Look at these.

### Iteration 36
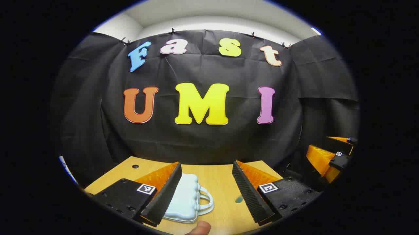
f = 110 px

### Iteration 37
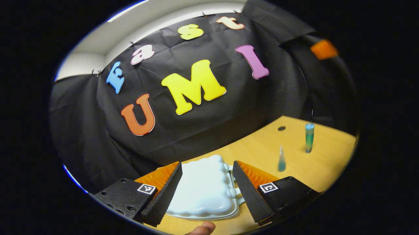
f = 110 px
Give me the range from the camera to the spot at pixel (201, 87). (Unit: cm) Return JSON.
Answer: {"result_cm": 59.3}
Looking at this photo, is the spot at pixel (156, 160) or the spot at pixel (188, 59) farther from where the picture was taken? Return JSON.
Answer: {"result": "spot at pixel (156, 160)"}
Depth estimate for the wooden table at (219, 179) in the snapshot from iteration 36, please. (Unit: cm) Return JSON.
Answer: {"result_cm": 52.3}
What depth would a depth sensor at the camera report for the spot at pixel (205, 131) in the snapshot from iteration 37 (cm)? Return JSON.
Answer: {"result_cm": 64.4}
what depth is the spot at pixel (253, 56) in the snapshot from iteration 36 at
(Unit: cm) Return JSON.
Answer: {"result_cm": 62.3}
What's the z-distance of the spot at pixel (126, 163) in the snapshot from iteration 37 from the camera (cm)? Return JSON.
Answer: {"result_cm": 63.5}
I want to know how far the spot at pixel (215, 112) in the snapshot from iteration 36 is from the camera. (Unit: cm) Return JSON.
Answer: {"result_cm": 63.5}
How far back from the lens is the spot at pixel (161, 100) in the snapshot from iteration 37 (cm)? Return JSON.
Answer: {"result_cm": 61.1}
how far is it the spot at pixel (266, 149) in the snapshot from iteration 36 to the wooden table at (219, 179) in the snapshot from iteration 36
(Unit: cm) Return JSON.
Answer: {"result_cm": 44.2}
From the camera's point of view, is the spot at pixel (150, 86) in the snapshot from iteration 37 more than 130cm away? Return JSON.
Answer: {"result": false}
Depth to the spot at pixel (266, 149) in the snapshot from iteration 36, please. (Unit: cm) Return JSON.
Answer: {"result_cm": 69.6}
